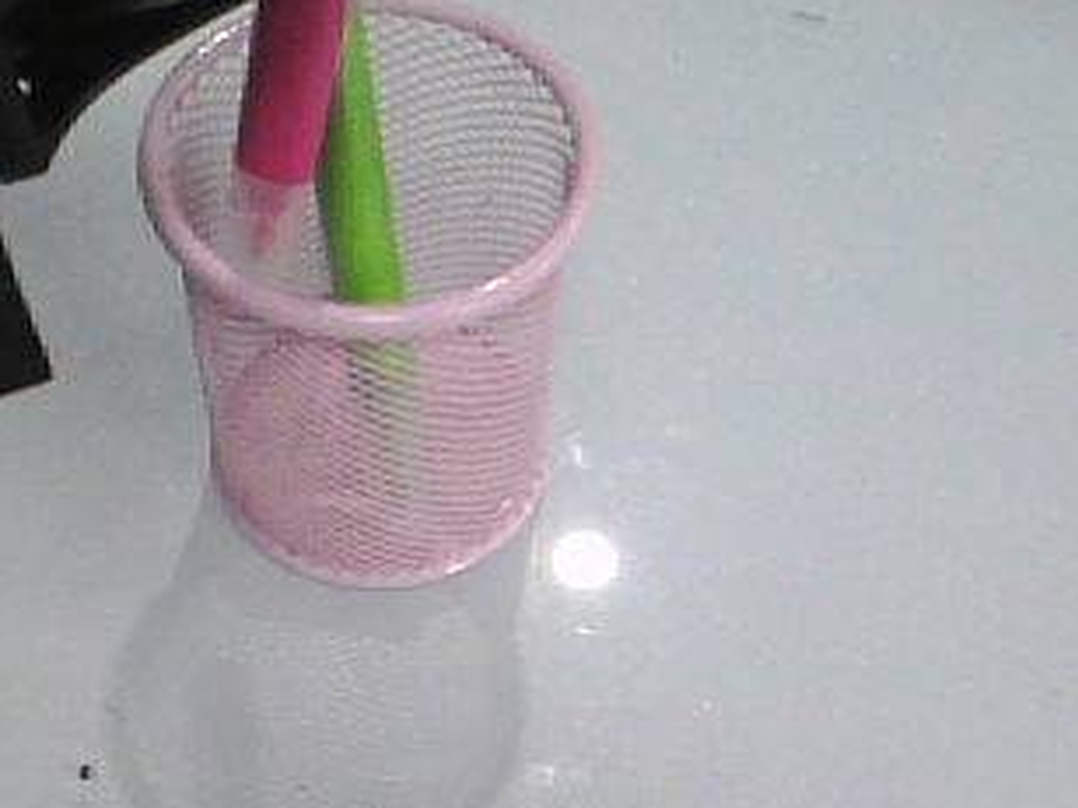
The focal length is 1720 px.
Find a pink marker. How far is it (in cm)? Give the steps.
Pixel: (299, 15)
Endpoints: (244, 95), (327, 110)
Apparent span = √((327 − 244)² + (110 − 95)²) = 84 px
Actual span ≈ 1.4 cm
Depth = focal length × actual span ÷ apparent span = 1720 × 1.4 ÷ 84 = 28.7 cm
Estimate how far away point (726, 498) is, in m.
0.416
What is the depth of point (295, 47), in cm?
29.0
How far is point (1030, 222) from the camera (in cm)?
46.5
